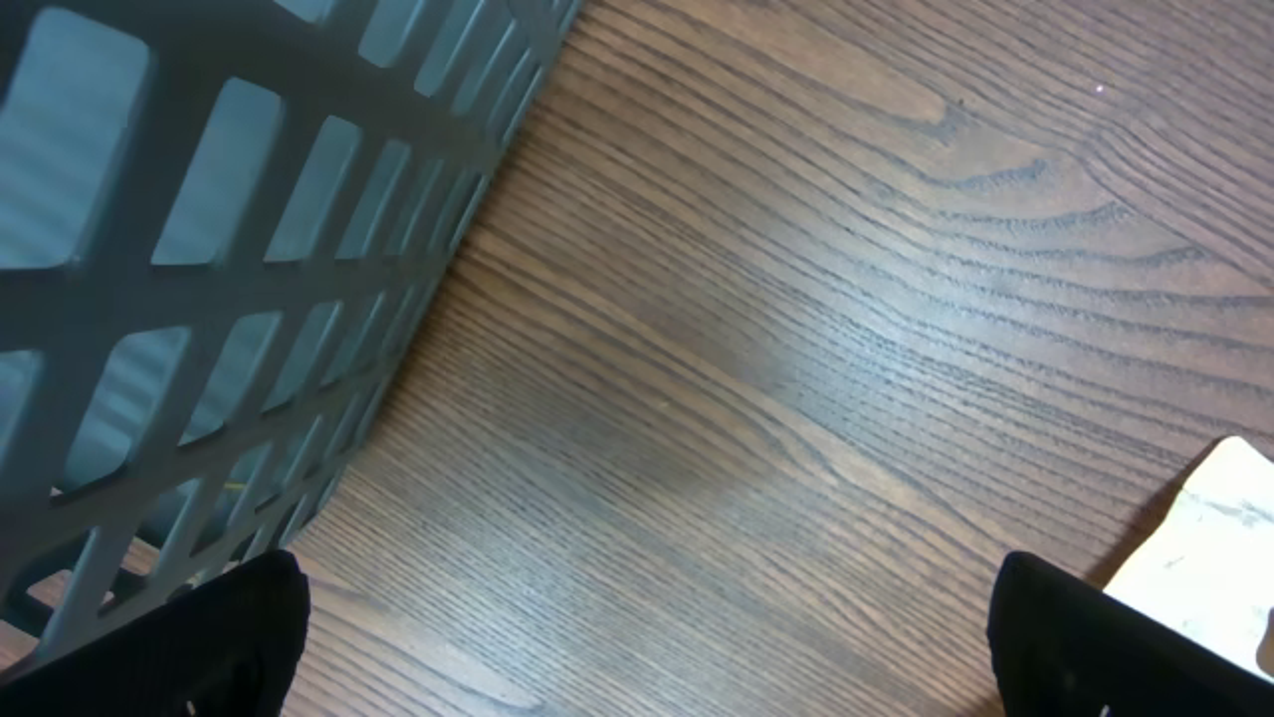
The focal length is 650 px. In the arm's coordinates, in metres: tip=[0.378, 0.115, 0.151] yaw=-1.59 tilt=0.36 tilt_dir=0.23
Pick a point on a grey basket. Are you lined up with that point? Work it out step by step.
Grey basket: at (281, 202)
Where the gripper would land: (675, 403)
Error right in the image: about -0.059 m
Error up in the image: about 0.057 m
Image right, in the arm's axes = (cos(yaw), sin(yaw)) = (cos(-1.59), sin(-1.59)) = (-0.019, -1.000)
Image up, in the arm's axes = (-sin(yaw), cos(yaw)) = (1.000, -0.019)
Move = error right * image right + error up * image up = -0.059 * (-0.019, -1.000) + 0.057 * (1.000, -0.019) = (0.058, 0.058) m
New position = tip + move = (0.378, 0.115) + (0.058, 0.058) = (0.436, 0.173) m
Length of the move = sqrt(0.058^2 + 0.058^2) = 0.082 m
Lined up (within 0.02 m)? 0.082 >= 0.02, so no
